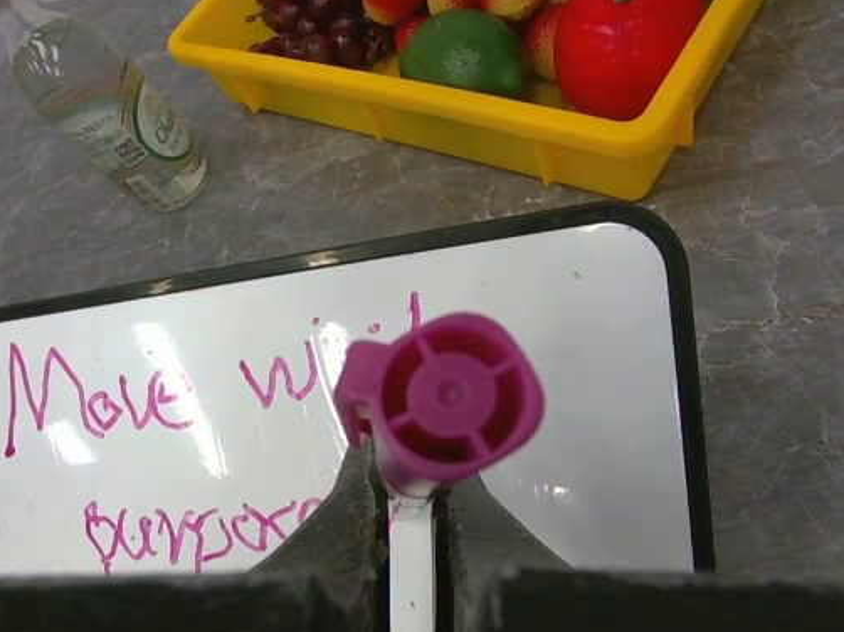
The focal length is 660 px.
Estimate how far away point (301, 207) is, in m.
0.434
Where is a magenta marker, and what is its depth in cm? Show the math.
Location: (448, 397)
Edge pixels: (409, 332), (472, 474)
Span in the image = sqrt((472 - 409)^2 + (474 - 332)^2) = 155 px
Real span ≈ 1.3 cm
Depth = focal length * real span / span in the image = 660 * 1.3 / 155 = 5.5 cm
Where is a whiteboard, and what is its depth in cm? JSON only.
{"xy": [145, 429], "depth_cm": 23.1}
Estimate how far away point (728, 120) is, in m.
0.348
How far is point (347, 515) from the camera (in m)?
0.102
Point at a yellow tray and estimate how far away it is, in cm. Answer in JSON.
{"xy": [552, 143], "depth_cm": 32.8}
